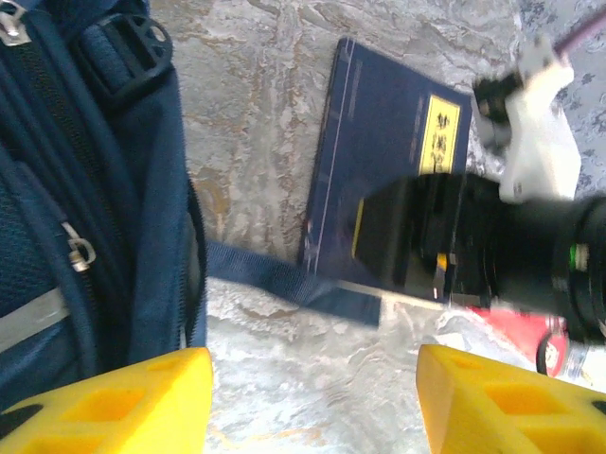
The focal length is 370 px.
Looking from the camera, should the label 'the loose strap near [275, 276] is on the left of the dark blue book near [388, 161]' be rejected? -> no
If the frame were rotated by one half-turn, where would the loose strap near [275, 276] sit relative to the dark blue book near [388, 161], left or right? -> right
